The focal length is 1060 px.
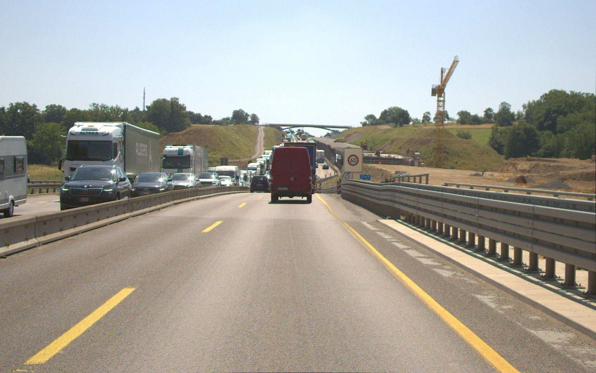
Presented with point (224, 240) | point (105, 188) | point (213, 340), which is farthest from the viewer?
point (105, 188)

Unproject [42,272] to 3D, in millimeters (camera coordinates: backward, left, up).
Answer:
(-15622, 3732, -1302)

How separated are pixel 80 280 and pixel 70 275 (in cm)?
68

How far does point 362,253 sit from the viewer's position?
1976 centimetres

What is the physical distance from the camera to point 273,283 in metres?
14.4

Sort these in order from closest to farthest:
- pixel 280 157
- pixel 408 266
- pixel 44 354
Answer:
pixel 44 354, pixel 408 266, pixel 280 157

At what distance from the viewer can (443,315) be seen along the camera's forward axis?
446 inches

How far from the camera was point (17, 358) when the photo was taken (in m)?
8.52

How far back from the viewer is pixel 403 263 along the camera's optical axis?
17674 millimetres

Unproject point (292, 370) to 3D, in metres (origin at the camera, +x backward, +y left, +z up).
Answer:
(-8.24, 0.03, -1.44)

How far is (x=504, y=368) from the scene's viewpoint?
8.37 meters

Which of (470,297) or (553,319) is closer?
(553,319)

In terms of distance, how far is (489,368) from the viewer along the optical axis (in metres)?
8.33

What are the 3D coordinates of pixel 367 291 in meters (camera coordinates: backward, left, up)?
(-13.53, -0.91, -1.37)

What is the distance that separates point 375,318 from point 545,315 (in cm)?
191

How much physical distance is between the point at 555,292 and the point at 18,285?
6832mm

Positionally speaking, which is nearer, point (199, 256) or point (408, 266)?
point (408, 266)

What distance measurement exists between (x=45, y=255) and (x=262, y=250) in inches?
161

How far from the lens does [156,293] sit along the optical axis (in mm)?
13077

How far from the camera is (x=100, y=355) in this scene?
8.77 meters

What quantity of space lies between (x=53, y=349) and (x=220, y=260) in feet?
29.6

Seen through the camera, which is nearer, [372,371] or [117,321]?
[372,371]

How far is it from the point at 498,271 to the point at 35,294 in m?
6.75
